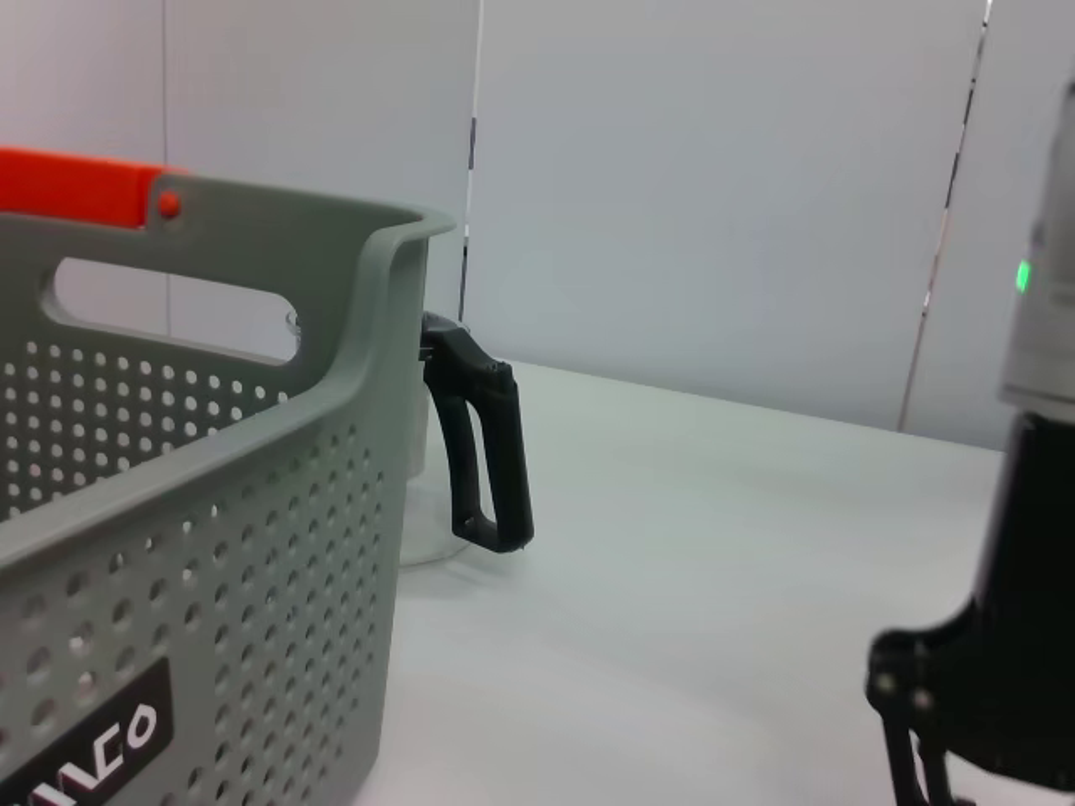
### Please estimate the real-world length of the black handle, taking its longest visible dimension. (Unit: m) No need to be exact. Just the number.
0.11

### How far does the black handle lie from the point of view of this shot in m? No need to be exact. Just the number.
0.48

